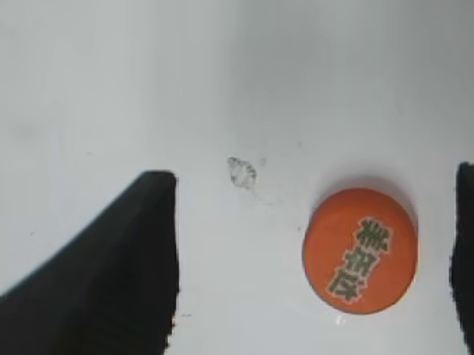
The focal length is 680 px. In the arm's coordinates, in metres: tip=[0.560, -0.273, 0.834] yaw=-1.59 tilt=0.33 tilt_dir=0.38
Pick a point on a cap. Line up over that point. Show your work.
Cap: pixel (361, 250)
Going straight down, the gripper lands at: (341, 151)
Error right in the picture ≈ 0.006 m
Error up in the picture ≈ -0.021 m
Picture right, in the arm's axes = (cos(yaw), sin(yaw)) = (cos(-1.59), sin(-1.59)) = (-0.019, -1.000)
Picture up, in the arm's axes = (-sin(yaw), cos(yaw)) = (1.000, -0.019)
Move = error right × picture right + error up × picture up = 0.006 × (-0.019, -1.000) + (-0.021) × (1.000, -0.019) = (-0.021, -0.006) m
Goal = tip + move = (0.560, -0.273) + (-0.021, -0.006) = (0.539, -0.279) m
Distance to move = √((-0.021)² + (-0.006)²) = 0.022 m
Lined up already (within 0.02 m)? 0.022 ≥ 0.02, so no
